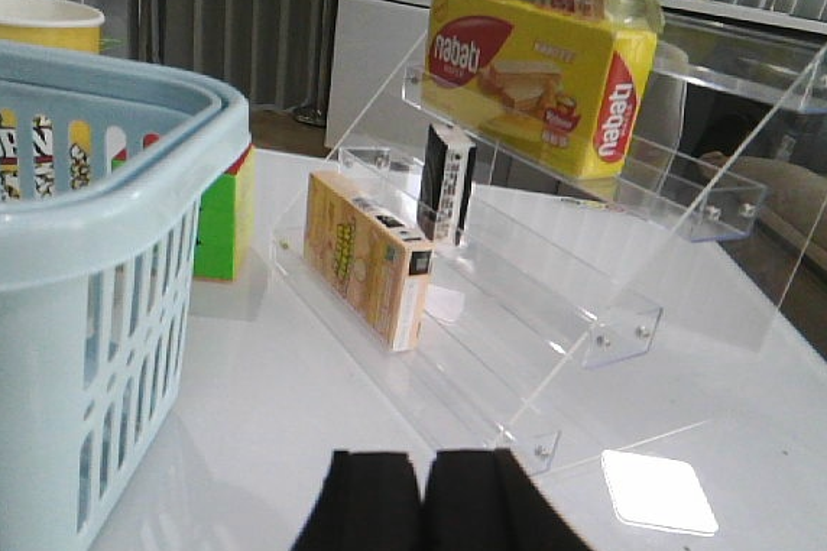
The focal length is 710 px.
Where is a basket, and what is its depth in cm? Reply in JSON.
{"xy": [71, 281], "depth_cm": 21.5}
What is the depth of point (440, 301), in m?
0.590
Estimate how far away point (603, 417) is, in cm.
48.1
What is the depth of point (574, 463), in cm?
43.2
